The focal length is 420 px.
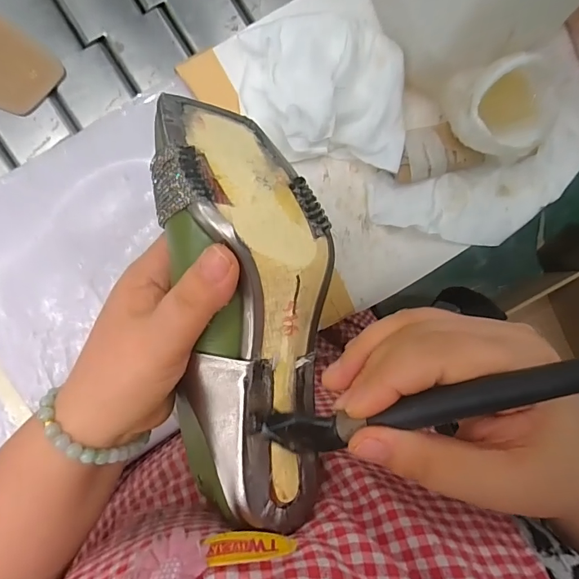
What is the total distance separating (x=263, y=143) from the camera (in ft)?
0.79

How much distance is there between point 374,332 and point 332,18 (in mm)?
266

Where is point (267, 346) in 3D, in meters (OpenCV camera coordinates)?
(-0.011, 0.028, 0.209)

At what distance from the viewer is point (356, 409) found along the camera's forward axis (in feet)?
0.58

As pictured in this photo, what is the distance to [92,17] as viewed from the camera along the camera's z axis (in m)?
0.39

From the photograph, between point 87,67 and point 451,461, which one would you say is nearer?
point 451,461

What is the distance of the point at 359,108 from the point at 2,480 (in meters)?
0.34

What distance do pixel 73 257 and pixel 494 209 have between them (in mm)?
364

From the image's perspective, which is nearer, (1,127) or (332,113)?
(332,113)

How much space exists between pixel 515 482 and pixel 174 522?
169 millimetres

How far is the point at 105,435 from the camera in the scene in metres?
0.21

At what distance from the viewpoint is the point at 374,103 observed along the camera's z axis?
33.5 centimetres

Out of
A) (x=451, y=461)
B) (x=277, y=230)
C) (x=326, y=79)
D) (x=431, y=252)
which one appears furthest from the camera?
(x=431, y=252)

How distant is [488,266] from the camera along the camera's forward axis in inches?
43.49

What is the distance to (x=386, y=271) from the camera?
370 millimetres

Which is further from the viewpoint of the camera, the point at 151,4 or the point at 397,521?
the point at 151,4

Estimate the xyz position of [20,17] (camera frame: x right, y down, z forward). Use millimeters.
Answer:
(-244, -246, 383)

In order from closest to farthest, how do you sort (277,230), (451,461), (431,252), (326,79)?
(451,461) < (277,230) < (326,79) < (431,252)

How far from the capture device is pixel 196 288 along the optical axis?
0.606 feet

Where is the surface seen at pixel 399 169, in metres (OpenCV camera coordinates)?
(0.092, -0.100, 0.352)

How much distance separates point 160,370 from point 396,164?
24.8 centimetres

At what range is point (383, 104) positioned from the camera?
0.33 m

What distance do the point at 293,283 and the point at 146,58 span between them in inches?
12.29
